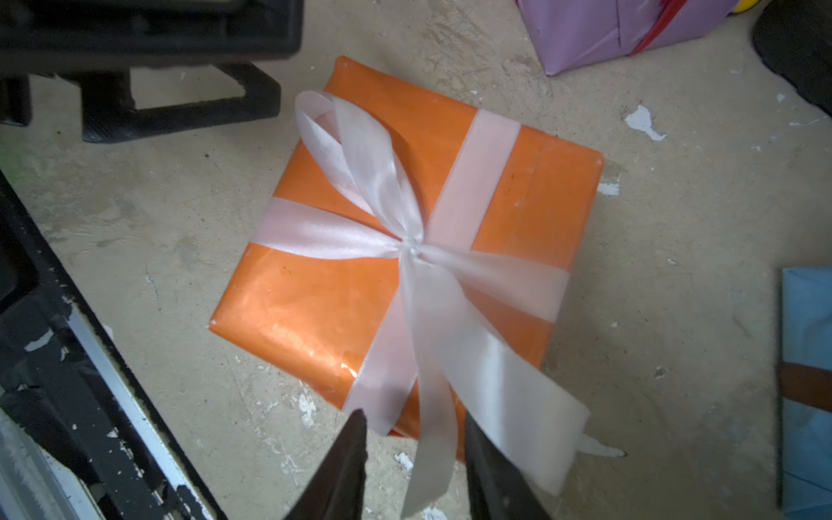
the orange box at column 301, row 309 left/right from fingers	Left 4.6 cm
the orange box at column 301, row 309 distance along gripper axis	3.3 cm
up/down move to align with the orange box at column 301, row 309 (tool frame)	Up 1.9 cm
